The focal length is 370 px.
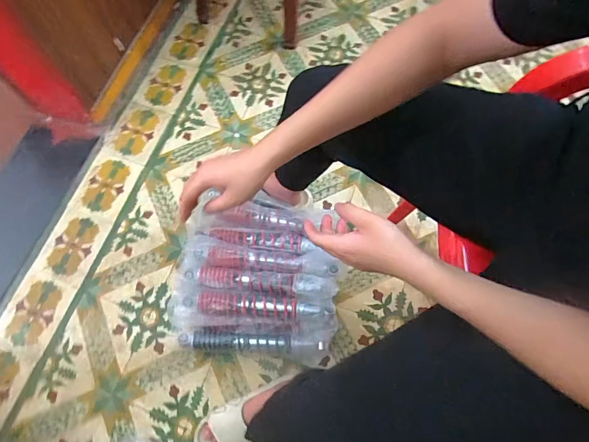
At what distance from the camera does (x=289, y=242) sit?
3.080 ft

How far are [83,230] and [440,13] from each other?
3.333 feet

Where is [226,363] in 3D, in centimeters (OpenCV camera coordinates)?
(-17.1, 34.9, 90.5)

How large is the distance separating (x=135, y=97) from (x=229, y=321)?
805 millimetres

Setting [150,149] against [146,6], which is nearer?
[150,149]

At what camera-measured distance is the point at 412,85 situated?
43.9 cm

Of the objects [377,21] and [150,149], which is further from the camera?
[377,21]

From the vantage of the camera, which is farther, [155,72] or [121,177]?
[155,72]

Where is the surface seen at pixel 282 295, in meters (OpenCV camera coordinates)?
(-0.032, 0.179, 0.897)

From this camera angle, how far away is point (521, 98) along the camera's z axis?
543 mm

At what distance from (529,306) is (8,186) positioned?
4.276ft

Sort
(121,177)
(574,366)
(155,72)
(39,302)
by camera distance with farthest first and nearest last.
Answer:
(155,72)
(121,177)
(39,302)
(574,366)

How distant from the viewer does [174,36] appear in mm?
1280

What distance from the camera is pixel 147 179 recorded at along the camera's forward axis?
1085 mm

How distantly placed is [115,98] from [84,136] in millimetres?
159

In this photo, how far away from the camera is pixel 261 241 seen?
94.2 cm

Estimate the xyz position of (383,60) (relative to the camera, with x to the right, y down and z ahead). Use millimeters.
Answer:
(98, -179, 425)

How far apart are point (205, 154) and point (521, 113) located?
0.827 m

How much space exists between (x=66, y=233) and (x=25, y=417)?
0.471 meters

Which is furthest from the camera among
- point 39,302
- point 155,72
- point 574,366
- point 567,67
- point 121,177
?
point 155,72

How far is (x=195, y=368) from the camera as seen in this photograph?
90.2cm

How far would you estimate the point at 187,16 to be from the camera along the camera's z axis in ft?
4.273

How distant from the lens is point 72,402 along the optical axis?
87.0 centimetres
